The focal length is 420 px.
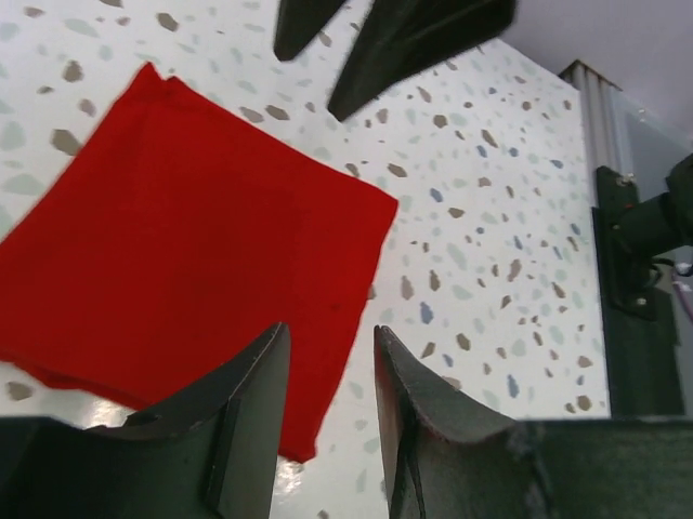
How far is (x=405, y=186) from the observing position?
0.395 meters

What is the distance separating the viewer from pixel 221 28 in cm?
36.4

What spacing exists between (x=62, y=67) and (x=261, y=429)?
0.318 metres

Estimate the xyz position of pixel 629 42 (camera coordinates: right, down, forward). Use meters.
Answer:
(0.395, -0.315, 0.596)

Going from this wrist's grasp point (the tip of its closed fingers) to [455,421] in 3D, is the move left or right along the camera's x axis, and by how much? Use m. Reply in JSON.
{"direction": "right", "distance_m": 0.025}

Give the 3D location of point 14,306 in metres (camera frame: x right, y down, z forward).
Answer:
(-0.186, 0.024, 0.229)

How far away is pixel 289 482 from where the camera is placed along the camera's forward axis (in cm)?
26.3

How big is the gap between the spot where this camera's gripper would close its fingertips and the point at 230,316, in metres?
0.150

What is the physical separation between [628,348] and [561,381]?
0.372ft

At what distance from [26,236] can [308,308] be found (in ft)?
0.574

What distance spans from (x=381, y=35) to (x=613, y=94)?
65.4cm

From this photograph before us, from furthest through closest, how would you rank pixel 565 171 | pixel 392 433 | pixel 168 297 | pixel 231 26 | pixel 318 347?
pixel 565 171 > pixel 231 26 > pixel 318 347 > pixel 168 297 > pixel 392 433

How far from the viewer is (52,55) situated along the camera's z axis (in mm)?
290

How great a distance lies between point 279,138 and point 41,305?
0.207 meters

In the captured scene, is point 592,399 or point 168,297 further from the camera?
point 592,399

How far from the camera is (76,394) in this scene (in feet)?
0.758

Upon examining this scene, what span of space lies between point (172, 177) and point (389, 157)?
0.640 ft

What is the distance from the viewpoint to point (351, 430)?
0.292 metres

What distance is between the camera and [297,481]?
265mm

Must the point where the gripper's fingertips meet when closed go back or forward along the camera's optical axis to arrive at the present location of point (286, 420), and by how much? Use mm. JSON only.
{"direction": "forward", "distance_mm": 122}

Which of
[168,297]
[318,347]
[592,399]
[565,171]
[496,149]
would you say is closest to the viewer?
[168,297]

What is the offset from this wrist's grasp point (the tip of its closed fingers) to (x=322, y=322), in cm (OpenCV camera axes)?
(-1.4, 1.9, 15.7)

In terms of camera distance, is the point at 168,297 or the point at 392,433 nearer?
the point at 392,433

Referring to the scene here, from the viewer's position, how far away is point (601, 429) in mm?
33

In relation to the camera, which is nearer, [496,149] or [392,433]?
[392,433]

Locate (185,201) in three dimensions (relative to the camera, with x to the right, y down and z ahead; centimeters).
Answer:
(-11.7, -4.3, 29.3)

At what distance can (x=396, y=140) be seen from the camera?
0.411m
